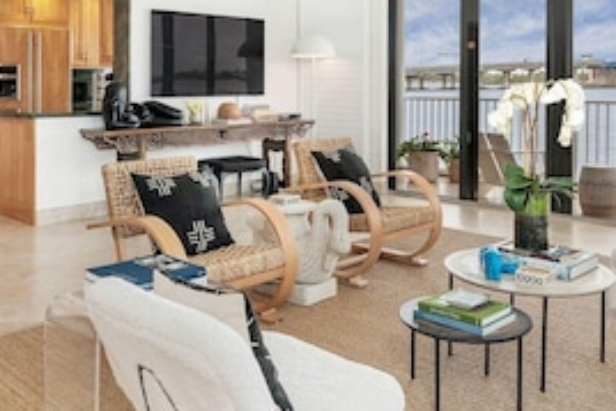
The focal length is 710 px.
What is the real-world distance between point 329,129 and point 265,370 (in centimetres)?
627

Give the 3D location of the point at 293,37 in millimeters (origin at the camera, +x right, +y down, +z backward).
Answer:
(-177, -1957, -7978)

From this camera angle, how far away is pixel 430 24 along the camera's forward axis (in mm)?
7185

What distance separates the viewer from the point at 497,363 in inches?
126

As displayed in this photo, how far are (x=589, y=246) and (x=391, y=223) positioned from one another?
175 cm

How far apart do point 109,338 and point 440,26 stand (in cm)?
594

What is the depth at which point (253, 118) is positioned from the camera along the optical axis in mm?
7327

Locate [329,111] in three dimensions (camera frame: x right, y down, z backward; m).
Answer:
(0.24, -1.08, -7.86)

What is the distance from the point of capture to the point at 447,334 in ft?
8.67

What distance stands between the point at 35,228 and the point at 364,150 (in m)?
3.39

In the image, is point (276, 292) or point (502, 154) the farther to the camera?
point (502, 154)

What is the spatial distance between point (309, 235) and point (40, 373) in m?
1.58

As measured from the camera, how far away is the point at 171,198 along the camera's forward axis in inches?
144

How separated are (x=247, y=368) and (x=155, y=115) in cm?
514

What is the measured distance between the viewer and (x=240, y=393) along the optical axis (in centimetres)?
161

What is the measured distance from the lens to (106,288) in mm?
1791

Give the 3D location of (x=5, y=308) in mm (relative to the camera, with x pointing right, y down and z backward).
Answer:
(-1628, 534, -3920)

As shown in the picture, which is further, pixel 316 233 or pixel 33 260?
pixel 33 260

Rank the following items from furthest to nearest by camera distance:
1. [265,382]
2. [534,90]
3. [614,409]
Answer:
[534,90]
[614,409]
[265,382]

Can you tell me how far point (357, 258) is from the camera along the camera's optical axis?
4.50 meters

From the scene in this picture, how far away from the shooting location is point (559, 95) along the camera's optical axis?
3.25 meters

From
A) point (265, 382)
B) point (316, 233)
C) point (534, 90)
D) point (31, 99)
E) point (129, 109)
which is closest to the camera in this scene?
point (265, 382)

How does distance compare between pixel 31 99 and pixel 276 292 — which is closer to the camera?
pixel 276 292
